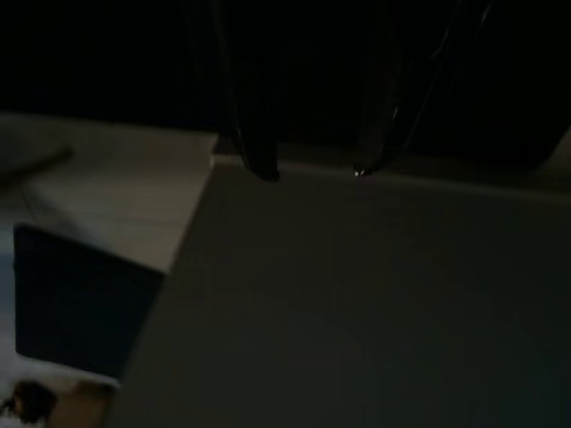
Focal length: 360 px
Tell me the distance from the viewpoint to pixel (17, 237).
105.4 centimeters.
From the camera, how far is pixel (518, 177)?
82.5 centimeters.
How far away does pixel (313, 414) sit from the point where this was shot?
37.4 centimeters.
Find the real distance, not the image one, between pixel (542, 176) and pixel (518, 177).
6.6 centimeters.
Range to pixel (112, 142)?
83.3 centimeters.
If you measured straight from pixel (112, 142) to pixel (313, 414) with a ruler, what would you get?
74.3 centimeters.
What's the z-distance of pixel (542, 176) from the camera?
83.5 centimeters.
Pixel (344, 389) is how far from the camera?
40.0 centimeters.
